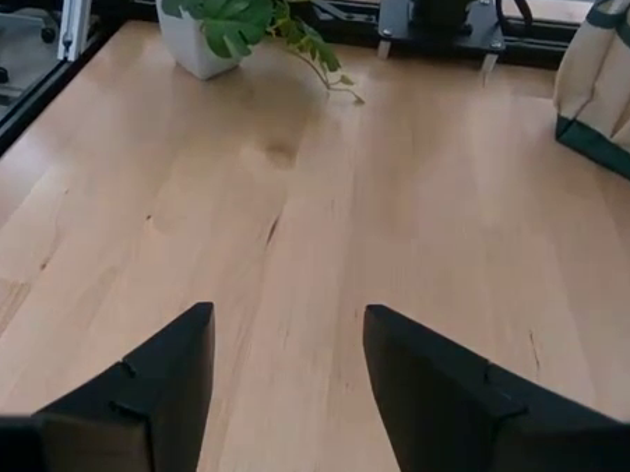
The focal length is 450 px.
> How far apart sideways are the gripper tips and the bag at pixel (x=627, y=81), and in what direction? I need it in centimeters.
right 25.9
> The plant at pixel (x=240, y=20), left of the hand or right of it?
left
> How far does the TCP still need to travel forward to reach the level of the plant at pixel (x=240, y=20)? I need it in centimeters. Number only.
28.5
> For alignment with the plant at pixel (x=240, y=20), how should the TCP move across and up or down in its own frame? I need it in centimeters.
left 2.1 / up 9.7
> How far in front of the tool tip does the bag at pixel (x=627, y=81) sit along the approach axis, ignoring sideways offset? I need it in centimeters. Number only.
25.0
